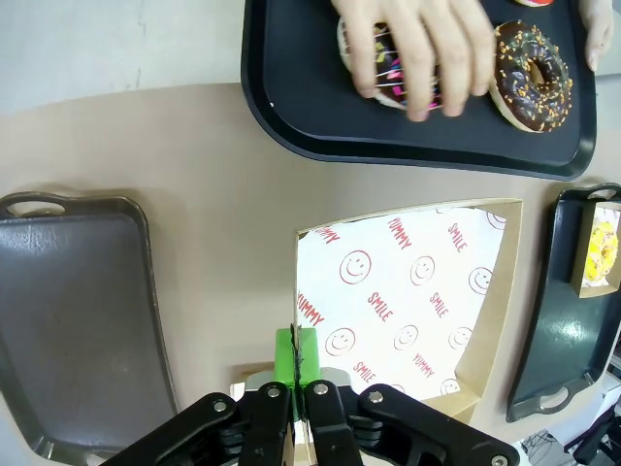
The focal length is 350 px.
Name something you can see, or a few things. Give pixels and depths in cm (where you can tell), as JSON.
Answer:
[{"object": "lined box", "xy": [408, 302]}, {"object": "purple-and-white donut", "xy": [387, 68], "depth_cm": 21.0}, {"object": "chocolate donut", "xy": [533, 73]}]

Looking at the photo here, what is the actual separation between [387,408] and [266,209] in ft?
0.891

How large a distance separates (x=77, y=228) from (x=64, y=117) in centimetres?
11.9

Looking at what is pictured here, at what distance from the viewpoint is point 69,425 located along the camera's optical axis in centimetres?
36.6

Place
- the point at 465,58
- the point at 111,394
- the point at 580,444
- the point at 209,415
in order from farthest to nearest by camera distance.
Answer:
the point at 580,444 > the point at 111,394 > the point at 465,58 > the point at 209,415

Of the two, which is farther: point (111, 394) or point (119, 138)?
point (111, 394)

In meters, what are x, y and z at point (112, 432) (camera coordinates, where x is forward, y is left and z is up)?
(0.377, 0.273, -0.269)

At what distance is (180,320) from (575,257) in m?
0.543

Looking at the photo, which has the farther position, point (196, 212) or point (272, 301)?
point (272, 301)

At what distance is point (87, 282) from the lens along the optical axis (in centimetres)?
32.9

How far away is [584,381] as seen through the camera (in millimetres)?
505

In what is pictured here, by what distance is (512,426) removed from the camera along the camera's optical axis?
504mm

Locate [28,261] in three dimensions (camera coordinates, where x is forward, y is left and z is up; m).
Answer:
(0.312, 0.325, -0.028)

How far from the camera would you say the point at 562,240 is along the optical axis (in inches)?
16.27

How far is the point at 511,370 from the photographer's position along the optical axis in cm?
46.1

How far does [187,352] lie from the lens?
36.8cm

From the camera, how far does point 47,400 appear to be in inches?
13.86

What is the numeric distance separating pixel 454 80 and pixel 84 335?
0.443 metres
